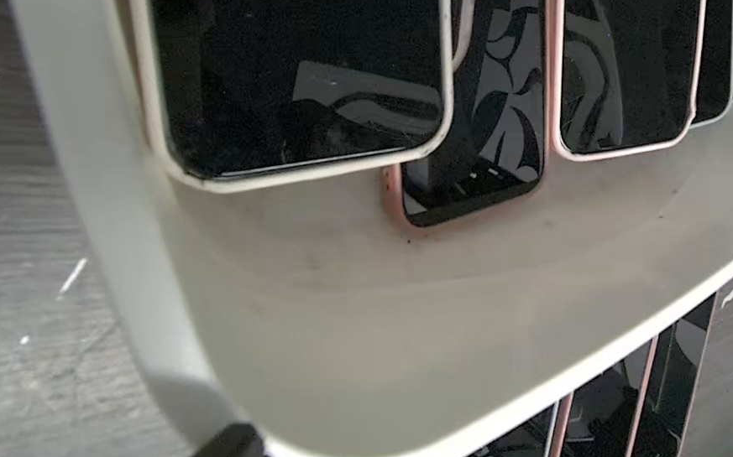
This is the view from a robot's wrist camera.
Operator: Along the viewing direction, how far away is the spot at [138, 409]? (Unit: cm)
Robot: 18.8
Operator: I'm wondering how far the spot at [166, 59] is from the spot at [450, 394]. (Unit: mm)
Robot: 99
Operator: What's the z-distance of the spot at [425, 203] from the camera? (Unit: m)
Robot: 0.198
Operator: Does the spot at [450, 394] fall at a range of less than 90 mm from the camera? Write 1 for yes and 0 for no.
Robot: 0
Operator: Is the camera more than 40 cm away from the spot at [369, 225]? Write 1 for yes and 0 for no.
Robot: 0
